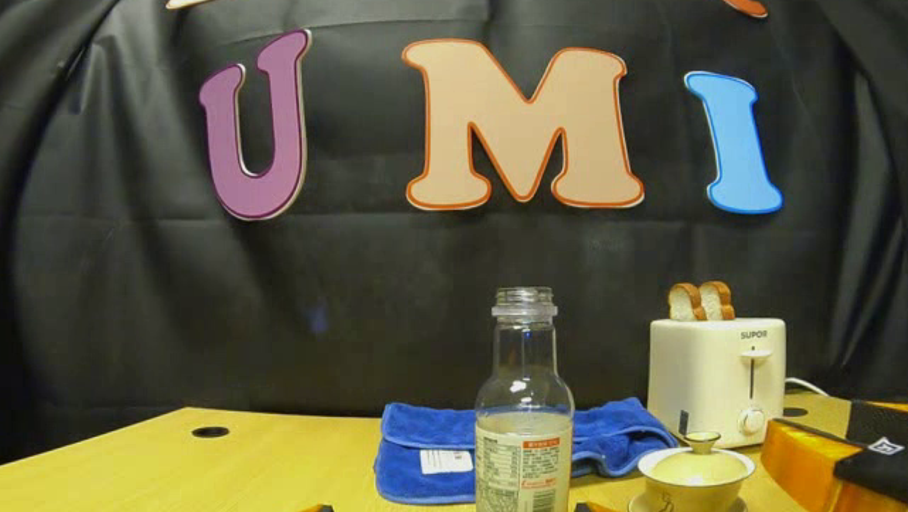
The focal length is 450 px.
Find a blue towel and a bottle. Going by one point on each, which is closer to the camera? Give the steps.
Blue towel: pixel (614, 440), depth ≈ 39.8 cm
Bottle: pixel (526, 397), depth ≈ 25.2 cm
Comparison: 25.2 < 39.8
Closer to the camera: bottle
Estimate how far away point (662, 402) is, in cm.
49.9
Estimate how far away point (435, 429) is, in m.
0.526
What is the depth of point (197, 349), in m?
0.639
